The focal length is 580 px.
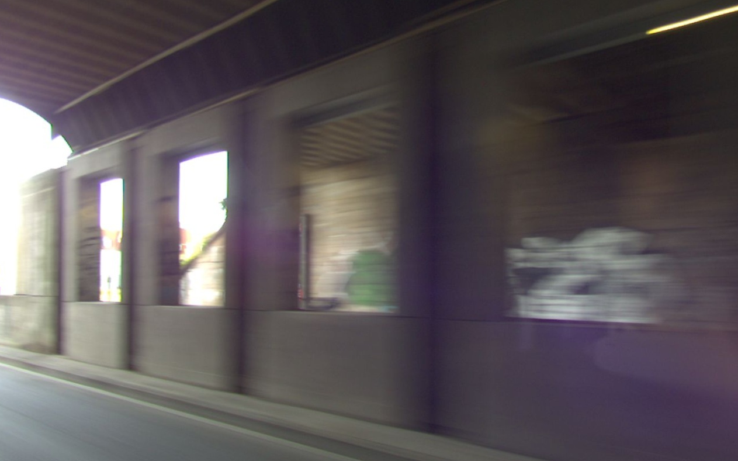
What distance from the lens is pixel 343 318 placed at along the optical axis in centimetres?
623

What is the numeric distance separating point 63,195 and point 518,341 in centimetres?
1043

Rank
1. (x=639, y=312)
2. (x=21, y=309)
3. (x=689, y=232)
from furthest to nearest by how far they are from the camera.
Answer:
(x=21, y=309)
(x=689, y=232)
(x=639, y=312)

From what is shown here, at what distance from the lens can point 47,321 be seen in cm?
1217

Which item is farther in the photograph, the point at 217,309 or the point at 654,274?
the point at 654,274

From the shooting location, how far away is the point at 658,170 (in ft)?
32.9

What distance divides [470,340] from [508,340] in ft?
1.16

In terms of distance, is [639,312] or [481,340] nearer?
[639,312]

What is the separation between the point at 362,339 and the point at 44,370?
7.37 metres

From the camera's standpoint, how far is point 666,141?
32.7 feet

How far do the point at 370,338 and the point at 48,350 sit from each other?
9.11 m

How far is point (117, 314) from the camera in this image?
32.7 feet

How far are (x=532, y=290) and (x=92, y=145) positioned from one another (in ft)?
29.6

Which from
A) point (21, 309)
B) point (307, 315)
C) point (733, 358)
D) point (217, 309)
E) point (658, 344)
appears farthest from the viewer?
point (21, 309)

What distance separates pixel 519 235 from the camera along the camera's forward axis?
16.3 feet

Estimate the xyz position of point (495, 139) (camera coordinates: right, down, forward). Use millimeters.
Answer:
(1089, -749, 5028)

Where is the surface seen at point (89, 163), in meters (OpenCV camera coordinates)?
(-5.11, -1.16, 11.00)

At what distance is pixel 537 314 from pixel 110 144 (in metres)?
8.38

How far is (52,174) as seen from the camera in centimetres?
1225

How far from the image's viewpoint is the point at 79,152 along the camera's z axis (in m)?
11.3

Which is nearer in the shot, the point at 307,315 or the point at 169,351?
the point at 307,315

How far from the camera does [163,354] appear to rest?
28.8 ft

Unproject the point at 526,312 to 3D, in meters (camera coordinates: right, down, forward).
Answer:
(1.32, 0.67, 4.79)
